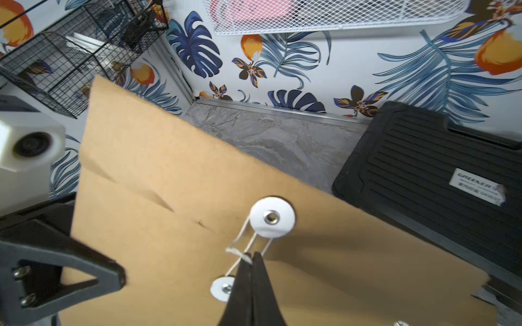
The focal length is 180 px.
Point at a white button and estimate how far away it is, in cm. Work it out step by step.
Pixel: (272, 215)
Opposite edges: (250, 221), (294, 213)
Apparent size = sqrt((294 - 250)^2 + (221 - 213)^2) = 45 px
True size ≈ 2.4 cm
Distance from the camera = focal length * true size / apparent size = 180 * 2.4 / 45 = 9.6 cm
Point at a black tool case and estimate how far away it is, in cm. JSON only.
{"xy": [410, 151], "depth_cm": 39.3}
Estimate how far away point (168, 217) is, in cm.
11.0
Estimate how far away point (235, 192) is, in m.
0.100
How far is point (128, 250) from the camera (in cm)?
12.3
